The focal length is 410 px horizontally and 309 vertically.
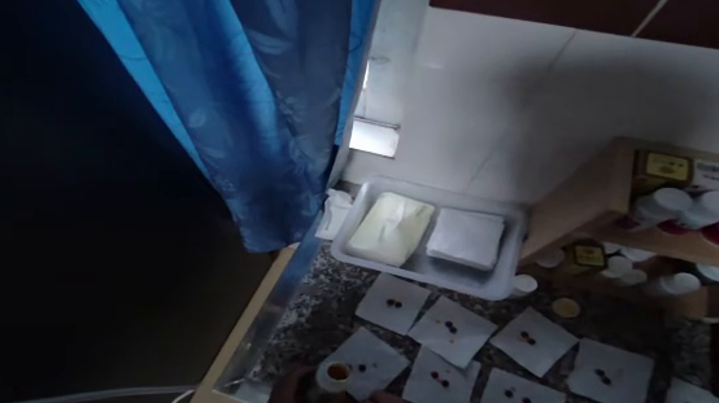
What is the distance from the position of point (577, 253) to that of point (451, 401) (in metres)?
0.33

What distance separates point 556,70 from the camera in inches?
15.67

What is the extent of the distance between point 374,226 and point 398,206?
6.2 cm

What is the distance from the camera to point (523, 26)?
1.179 feet

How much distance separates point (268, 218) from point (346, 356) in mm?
362

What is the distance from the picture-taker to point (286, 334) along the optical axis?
0.61 meters

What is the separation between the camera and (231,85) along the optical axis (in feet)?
1.47

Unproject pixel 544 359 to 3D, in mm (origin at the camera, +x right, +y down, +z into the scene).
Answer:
(257, 297, 594)

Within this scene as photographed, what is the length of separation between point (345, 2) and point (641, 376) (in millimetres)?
712

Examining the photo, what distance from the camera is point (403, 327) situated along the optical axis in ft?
2.02

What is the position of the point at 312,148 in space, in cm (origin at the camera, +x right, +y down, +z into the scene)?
(-5.9, -8.4, 50.0)

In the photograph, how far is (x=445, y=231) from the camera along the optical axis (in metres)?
0.66

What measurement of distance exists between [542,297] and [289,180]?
1.558 ft

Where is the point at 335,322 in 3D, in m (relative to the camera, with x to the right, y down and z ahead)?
(-0.039, 0.246, 0.617)

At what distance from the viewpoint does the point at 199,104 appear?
43.3 cm

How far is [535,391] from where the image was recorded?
1.882 ft

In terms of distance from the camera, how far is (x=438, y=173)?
65.5 centimetres
